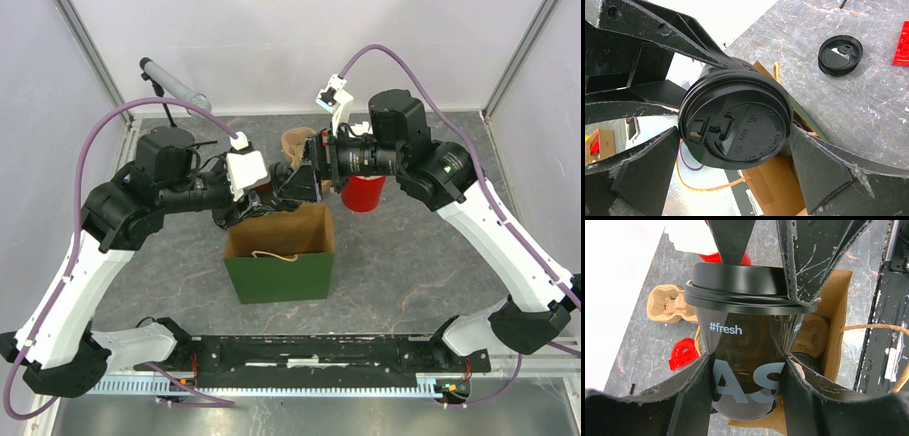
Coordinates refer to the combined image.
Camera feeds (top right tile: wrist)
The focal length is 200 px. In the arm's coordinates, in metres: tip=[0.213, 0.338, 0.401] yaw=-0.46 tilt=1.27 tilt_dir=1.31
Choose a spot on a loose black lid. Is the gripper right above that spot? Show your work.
Loose black lid: pixel (839, 54)
Spot straight below the gripper: (734, 130)
Gap right in the picture ≈ 0.077 m
Gap up in the picture ≈ 0.239 m
Picture right, in the arm's axes = (cos(yaw), sin(yaw)) = (cos(-0.46), sin(-0.46)) = (0.896, -0.444)
Picture up, in the arm's axes = (-sin(yaw), cos(yaw)) = (0.444, 0.896)
Move = gap right × picture right + gap up × picture up = 0.077 × (0.896, -0.444) + 0.239 × (0.444, 0.896) = (0.175, 0.180) m
New position = tip + move = (0.213, 0.338) + (0.175, 0.180) = (0.388, 0.518) m
Length of the move = √(0.175² + 0.180²) = 0.251 m
Lined up (within 0.02 m)? 0.251 ≥ 0.02, so no
